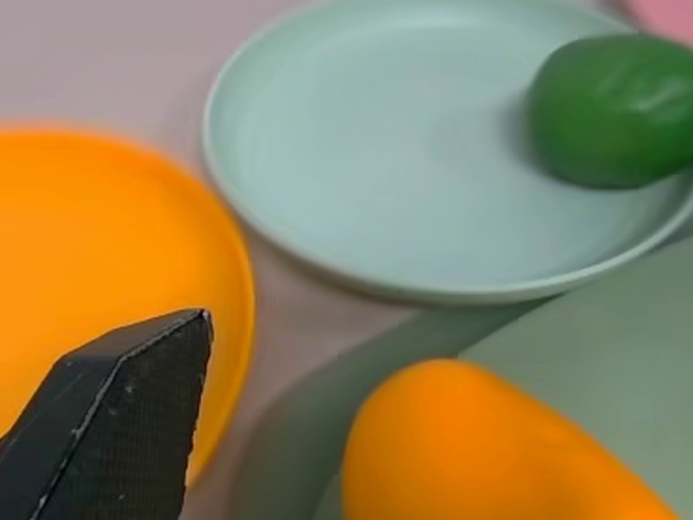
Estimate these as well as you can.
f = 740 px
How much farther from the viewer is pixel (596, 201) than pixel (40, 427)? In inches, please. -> That's about 8 in.
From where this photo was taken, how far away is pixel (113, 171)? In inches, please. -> It's roughly 11 in from the lens.
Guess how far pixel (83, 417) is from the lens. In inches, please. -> Close to 3 in.
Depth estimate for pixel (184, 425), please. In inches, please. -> Roughly 4 in from the viewpoint.
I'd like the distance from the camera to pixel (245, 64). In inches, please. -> Approximately 13 in.
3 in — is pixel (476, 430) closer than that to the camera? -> No
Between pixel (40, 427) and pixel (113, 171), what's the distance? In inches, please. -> Roughly 9 in.
